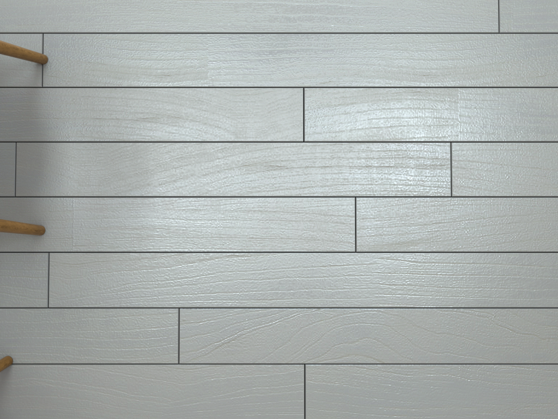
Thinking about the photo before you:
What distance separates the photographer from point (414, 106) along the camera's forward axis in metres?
1.15

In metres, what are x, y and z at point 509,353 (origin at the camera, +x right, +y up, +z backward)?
(0.54, -0.37, -1.14)

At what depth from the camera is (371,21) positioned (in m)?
1.16

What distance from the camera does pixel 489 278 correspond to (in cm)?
114

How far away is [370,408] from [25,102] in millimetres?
1093

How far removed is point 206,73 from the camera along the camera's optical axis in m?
1.16

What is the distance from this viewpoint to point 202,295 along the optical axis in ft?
3.74

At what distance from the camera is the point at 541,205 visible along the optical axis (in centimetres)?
115

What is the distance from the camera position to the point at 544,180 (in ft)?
3.77

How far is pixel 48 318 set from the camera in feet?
3.74

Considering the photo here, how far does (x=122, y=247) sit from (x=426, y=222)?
28.4 inches

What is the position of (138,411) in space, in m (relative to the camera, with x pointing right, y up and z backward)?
(-0.33, -0.51, -1.13)

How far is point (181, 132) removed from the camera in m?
1.15

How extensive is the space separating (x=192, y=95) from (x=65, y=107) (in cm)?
31

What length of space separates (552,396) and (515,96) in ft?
2.33

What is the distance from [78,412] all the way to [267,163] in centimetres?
73

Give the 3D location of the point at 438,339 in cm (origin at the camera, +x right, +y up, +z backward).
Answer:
(38, -34, -114)

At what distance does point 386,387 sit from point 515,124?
2.28ft
